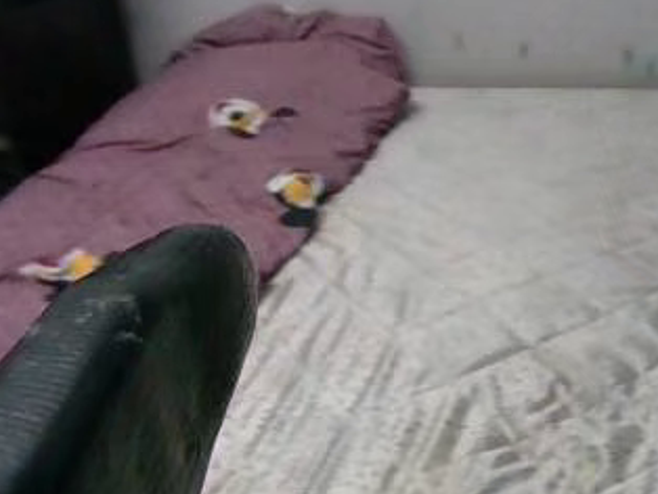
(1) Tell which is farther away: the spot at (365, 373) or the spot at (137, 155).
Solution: The spot at (137, 155) is farther.
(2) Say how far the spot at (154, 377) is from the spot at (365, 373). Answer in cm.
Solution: Looks like 73.0 cm.
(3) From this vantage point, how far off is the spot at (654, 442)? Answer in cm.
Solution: Close to 65.8 cm.
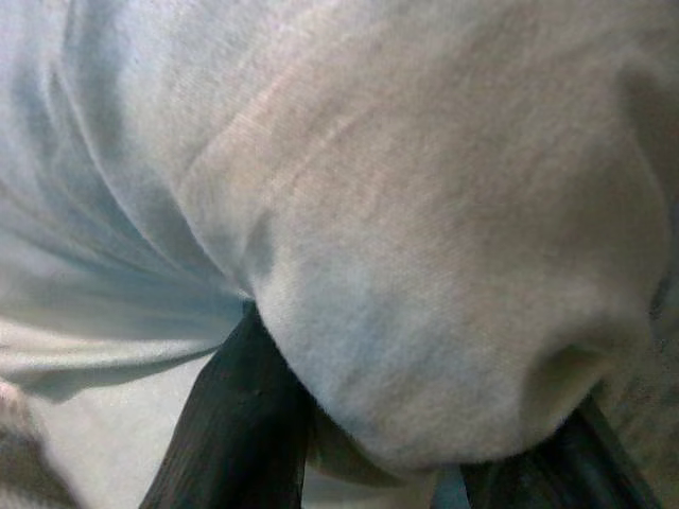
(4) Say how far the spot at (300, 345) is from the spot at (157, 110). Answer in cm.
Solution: Looks like 3.9 cm.
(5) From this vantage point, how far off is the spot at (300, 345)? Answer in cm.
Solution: Close to 6.0 cm.
